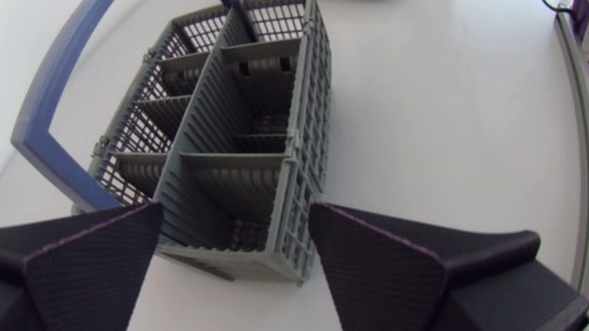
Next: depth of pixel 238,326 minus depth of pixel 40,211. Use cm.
Approximately -12 cm
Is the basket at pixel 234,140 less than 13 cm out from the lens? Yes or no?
No
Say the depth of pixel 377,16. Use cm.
Approximately 37 cm
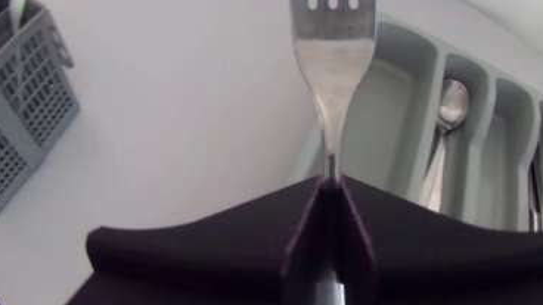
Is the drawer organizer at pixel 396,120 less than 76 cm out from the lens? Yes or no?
Yes
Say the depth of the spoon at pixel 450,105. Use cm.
Approximately 31 cm
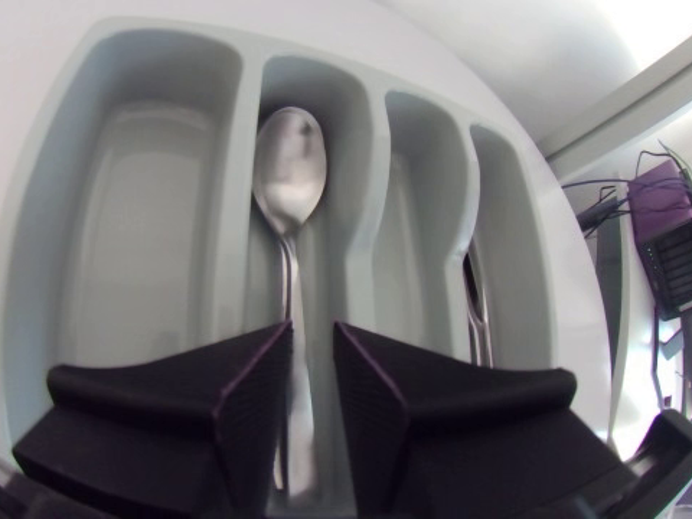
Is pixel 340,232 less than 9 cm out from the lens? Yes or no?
No
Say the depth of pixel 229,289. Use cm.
Approximately 10 cm
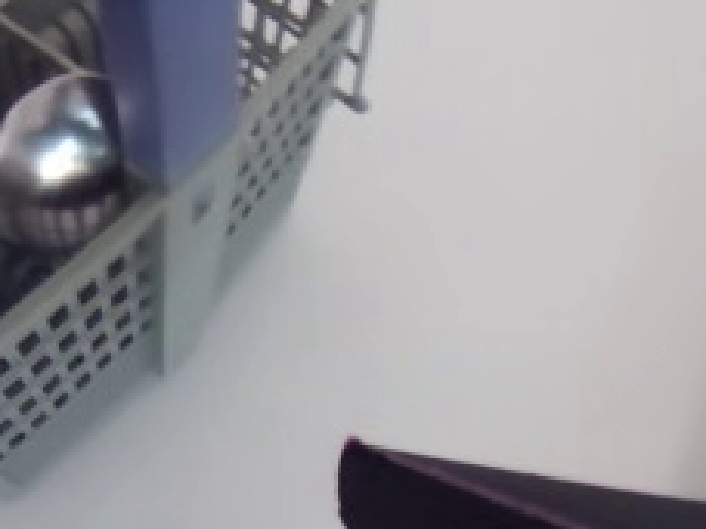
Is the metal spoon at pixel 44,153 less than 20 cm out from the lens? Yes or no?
Yes
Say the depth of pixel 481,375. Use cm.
Approximately 24 cm
